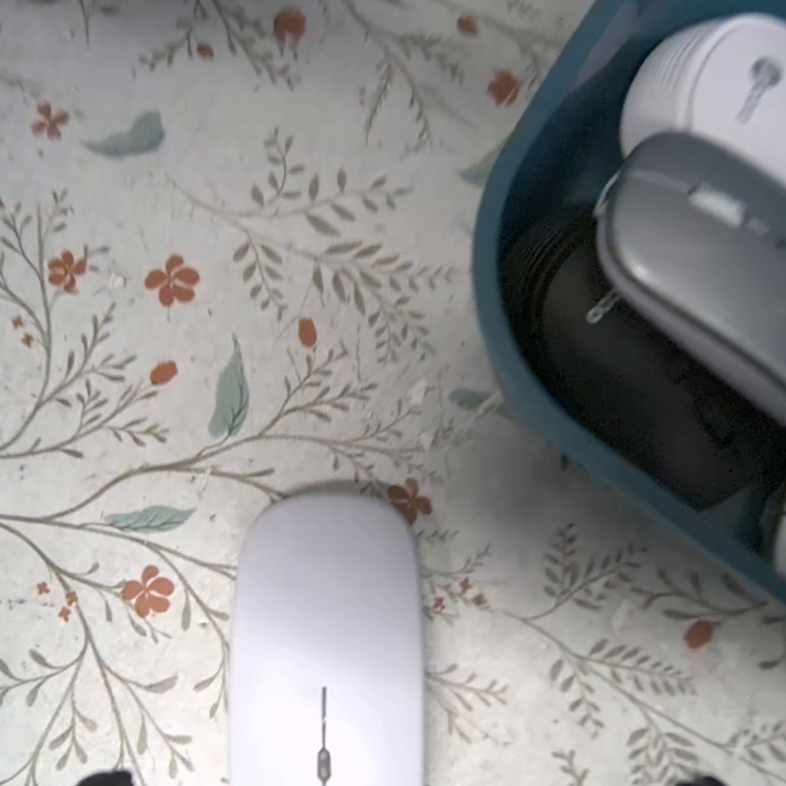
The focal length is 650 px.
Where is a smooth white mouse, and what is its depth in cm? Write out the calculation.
Pixel: (325, 690)
Edges: (230, 698), (423, 696)
Apparent size = √((423 - 230)² + (698 - 696)²) = 193 px
Physical size ≈ 5.5 cm
Distance = focal length × physical size / apparent size = 650 × 5.5 / 193 = 18.5 cm
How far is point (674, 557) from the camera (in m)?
0.21
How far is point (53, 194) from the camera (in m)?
0.22
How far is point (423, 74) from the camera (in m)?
0.22
